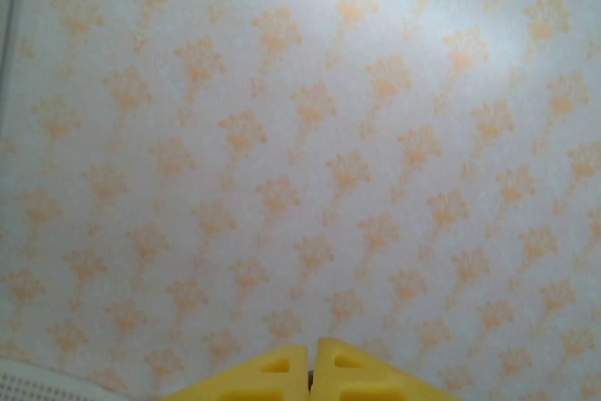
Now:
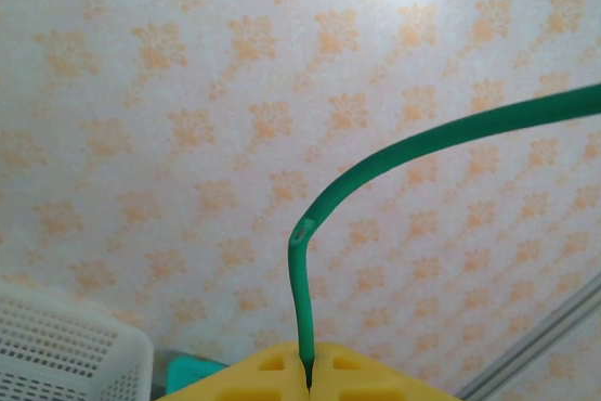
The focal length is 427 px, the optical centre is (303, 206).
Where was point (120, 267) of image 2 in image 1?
hidden
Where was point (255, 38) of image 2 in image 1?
[350, 169]
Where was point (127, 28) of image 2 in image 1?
[251, 188]
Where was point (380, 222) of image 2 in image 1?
[510, 302]
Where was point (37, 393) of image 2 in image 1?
out of view
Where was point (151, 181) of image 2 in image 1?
[288, 302]
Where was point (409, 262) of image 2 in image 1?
[555, 338]
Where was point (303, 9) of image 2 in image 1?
[385, 136]
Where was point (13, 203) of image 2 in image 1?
[188, 337]
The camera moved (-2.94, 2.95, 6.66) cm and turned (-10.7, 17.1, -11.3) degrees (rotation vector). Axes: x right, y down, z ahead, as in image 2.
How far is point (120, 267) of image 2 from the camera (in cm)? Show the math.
Same point in image 1: hidden, so can't triangulate
Depth by eye ≈ 56.6 cm
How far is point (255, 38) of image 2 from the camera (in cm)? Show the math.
Same point in image 1: (350, 169)
Lens distortion: small
Corrected for the turn = (350, 169) rotated by (10.7, -17.1, 11.3) degrees = (236, 83)
Shift in y = 83 - 38 = 45 px
Pixels from centre = 83 - 206 = -123 px
Depth = (focal length × move down - pixels from centre × move ahead) / shift = (427 × 2.95 - (-123) × 6.66) / 45 = (1259.65 - (-819.18)) / 45 = 2078.83 / 45 = 46.2 cm
